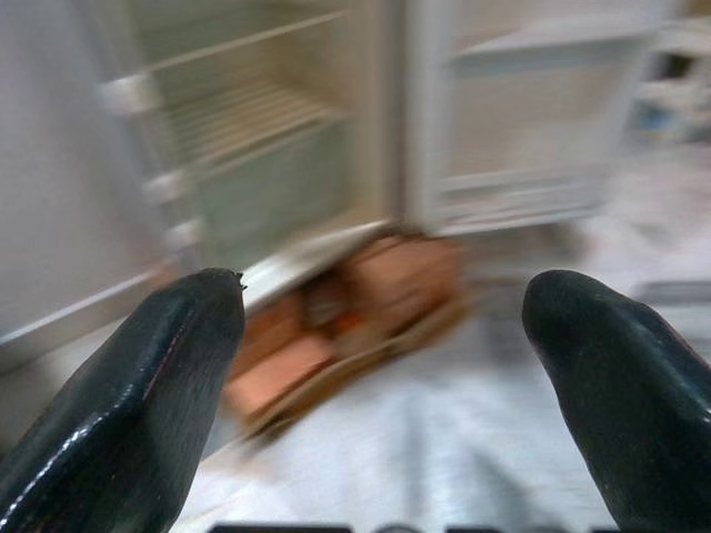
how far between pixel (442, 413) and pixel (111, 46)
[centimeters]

Straight line: 79.5 centimeters.

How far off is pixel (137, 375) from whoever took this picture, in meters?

0.061 meters.

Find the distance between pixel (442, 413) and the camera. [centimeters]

Somewhere near 89.4 centimeters.

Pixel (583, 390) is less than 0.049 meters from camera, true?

No

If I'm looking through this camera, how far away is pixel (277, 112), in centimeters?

Somewhere near 86.9 centimeters.

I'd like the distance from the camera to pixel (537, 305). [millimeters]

Around 97 millimeters.

